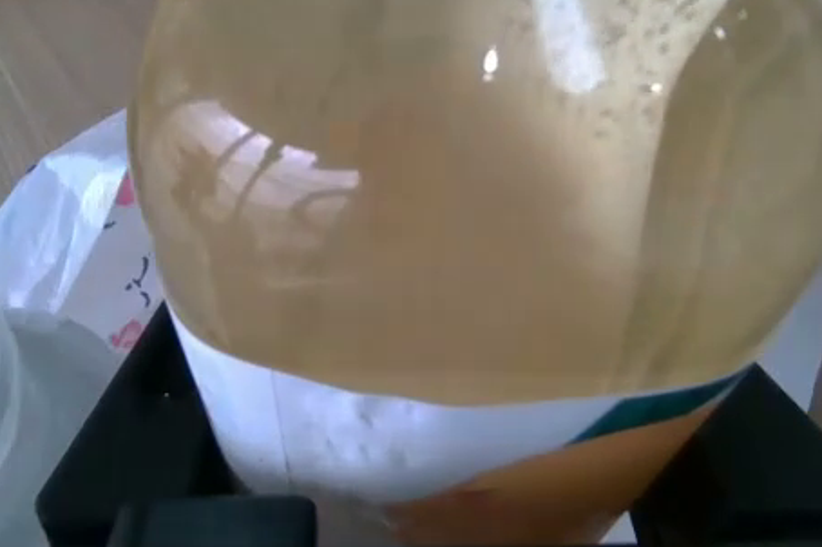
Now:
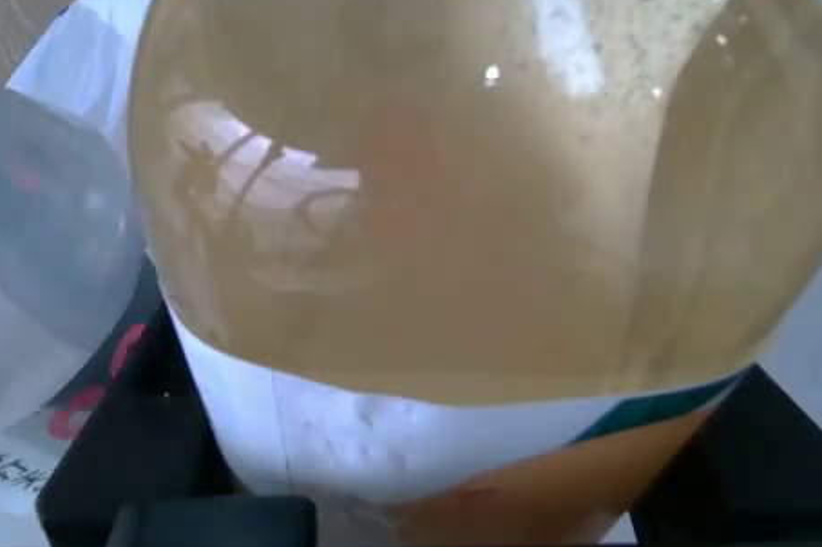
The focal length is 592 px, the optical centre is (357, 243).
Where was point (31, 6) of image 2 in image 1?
[30, 85]
